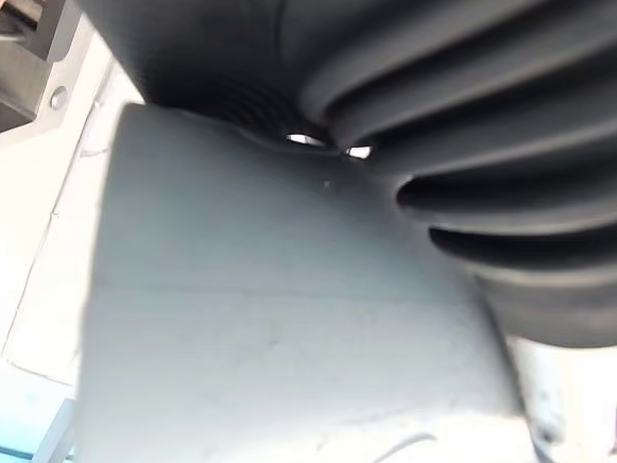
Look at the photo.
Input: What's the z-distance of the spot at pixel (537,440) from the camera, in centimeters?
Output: 7.0
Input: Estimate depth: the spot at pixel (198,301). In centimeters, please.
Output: 6.2
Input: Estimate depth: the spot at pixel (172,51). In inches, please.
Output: 2.5
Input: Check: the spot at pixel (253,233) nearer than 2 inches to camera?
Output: no
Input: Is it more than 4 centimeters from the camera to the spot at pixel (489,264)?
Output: yes
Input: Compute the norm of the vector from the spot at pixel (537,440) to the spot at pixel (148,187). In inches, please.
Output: 3.9
